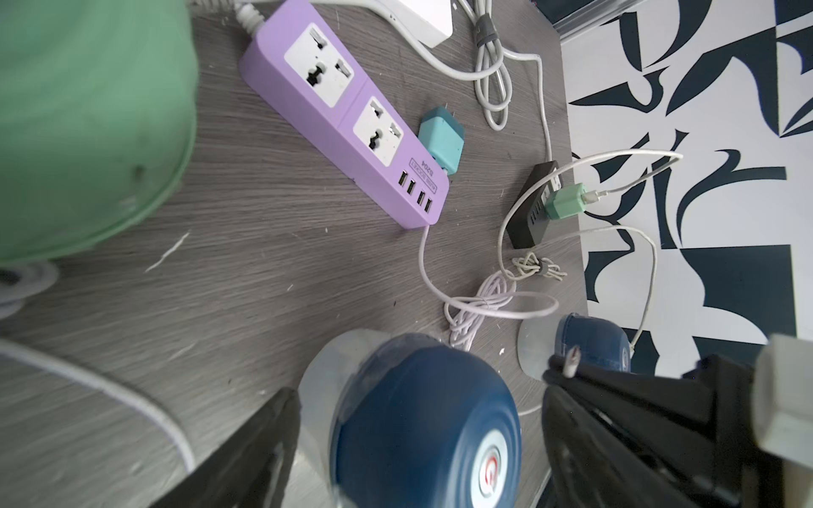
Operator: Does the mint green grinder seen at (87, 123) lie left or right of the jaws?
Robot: That's left.
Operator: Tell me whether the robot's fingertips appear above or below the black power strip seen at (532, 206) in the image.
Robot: In the image, the robot's fingertips are below the black power strip seen at (532, 206).
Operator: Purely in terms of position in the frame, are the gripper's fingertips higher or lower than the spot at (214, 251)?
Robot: In the frame, the gripper's fingertips appear lower than the spot at (214, 251).
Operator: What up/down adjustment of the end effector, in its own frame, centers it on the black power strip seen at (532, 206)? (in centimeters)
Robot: The gripper should go 4.0 cm down.
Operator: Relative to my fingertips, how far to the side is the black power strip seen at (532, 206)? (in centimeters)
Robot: Best guess: 15.7 cm right.
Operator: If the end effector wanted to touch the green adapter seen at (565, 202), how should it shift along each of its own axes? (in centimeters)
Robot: It's 20.5 cm right, 3.8 cm down and 30.4 cm forward.
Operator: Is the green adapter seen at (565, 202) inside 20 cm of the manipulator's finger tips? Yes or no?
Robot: No.
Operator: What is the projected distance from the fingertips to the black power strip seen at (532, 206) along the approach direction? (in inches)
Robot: 11.6 in ahead.
